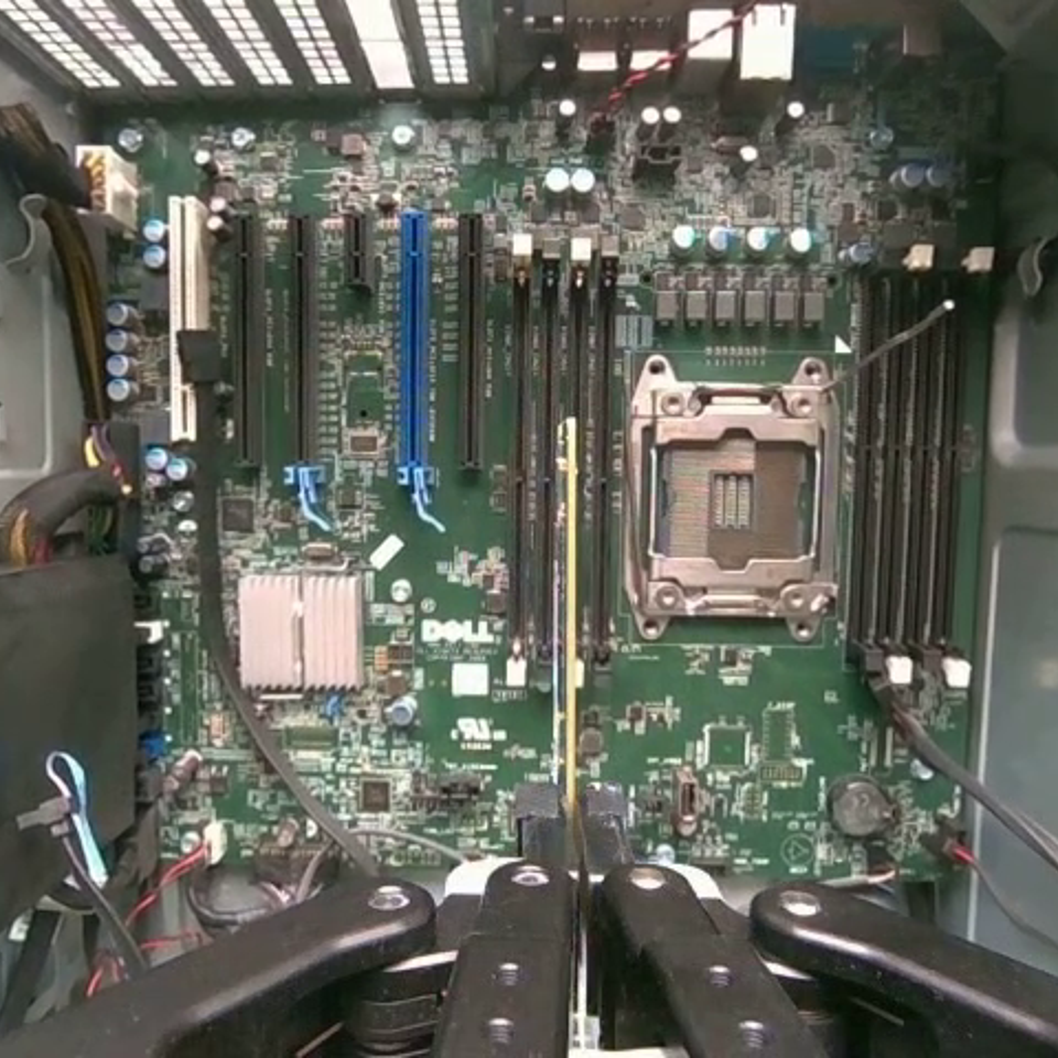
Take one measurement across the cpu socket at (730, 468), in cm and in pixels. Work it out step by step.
Physical span ≈ 8.4 cm
Opposite edges: (729, 615), (732, 383)
Span in pixels = √((732 - 729)² + (615 - 383)²) = 232 px
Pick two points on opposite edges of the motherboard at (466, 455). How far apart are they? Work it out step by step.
Physical span ≈ 30.2 cm
Opposite edges: (146, 455), (975, 455)
Span in pixels = 975 - 146 = 829 px
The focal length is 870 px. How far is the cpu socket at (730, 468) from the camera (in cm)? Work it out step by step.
Distance from the camera = focal length · physical span / span in pixels = 870 · 8.4 / 232 = 31.5 cm
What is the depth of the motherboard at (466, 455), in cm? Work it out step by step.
Distance from the camera = focal length · physical span / span in pixels = 870 · 30.2 / 829 = 31.7 cm
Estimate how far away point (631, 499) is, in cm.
31.7
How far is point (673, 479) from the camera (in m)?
0.32
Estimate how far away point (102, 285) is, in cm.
31.3
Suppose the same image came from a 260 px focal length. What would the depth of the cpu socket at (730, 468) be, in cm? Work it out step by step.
Distance from the camera = focal length · physical span / span in pixels = 260 · 8.4 / 232 = 9.4 cm
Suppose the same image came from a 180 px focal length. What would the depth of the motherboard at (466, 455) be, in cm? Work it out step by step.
Distance from the camera = focal length · physical span / span in pixels = 180 · 30.2 / 829 = 6.6 cm
